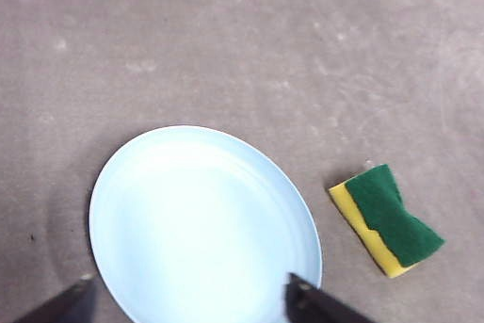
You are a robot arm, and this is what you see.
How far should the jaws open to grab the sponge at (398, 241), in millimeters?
Probably around 51 mm.
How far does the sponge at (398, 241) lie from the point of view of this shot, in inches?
About 16.3 in.
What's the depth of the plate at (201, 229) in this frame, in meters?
Estimated at 0.366 m.
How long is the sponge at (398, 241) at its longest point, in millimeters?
About 100 mm, I think.
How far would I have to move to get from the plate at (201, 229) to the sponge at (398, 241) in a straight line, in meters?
~0.197 m
